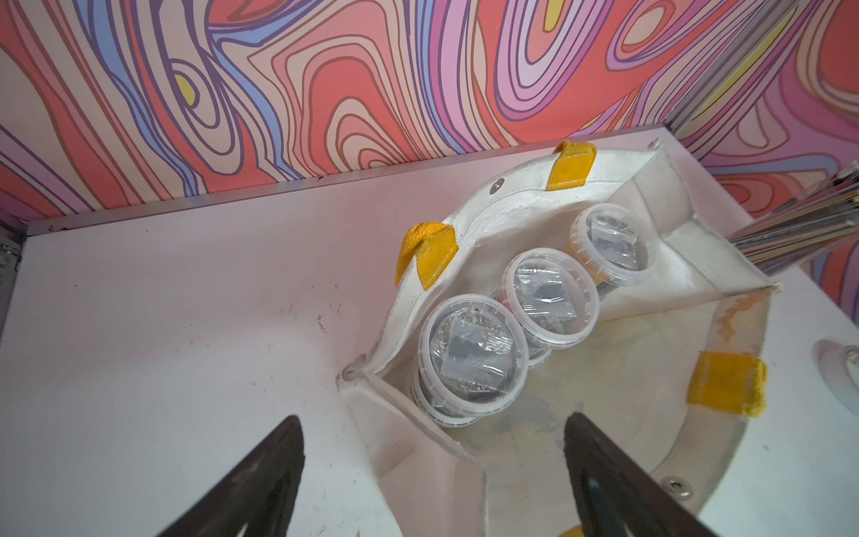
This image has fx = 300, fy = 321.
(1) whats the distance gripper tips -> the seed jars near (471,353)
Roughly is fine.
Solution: Something like 4 inches.
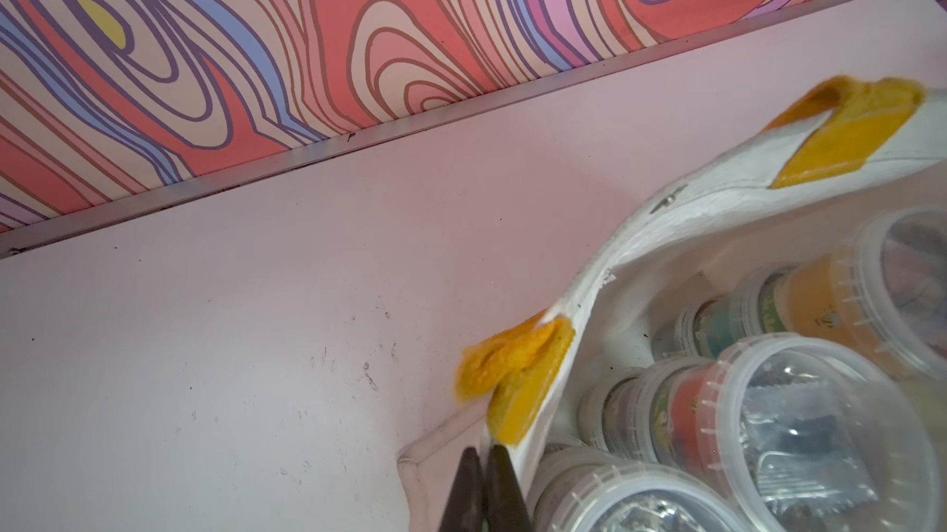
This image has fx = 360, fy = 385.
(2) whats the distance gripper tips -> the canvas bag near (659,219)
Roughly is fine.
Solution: Something like 4 inches.
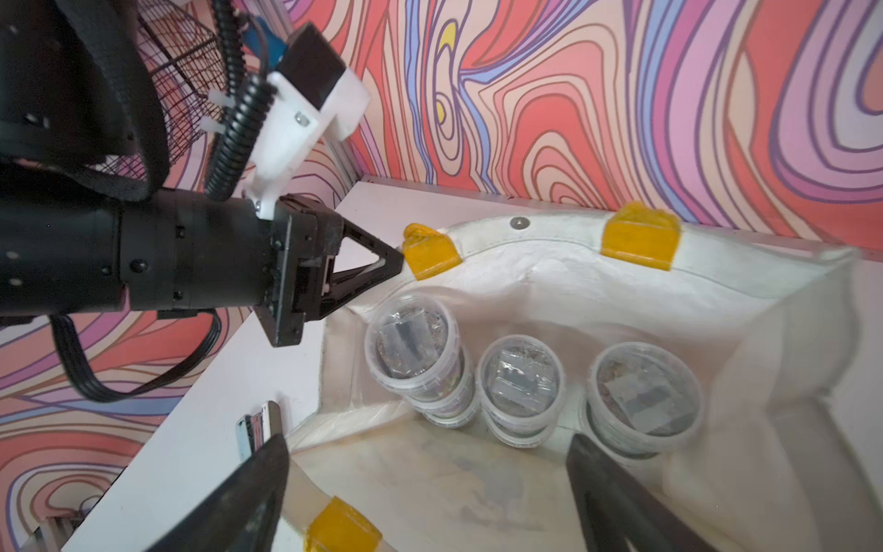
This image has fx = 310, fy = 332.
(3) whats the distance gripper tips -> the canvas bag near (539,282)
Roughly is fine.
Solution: Something like 8 inches.
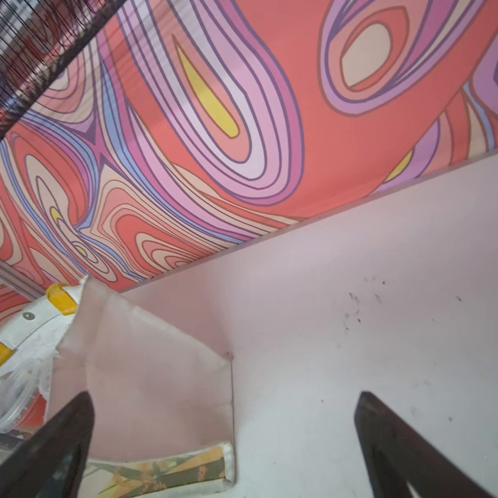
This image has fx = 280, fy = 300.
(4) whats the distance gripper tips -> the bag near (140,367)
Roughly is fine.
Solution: Something like 9 inches.
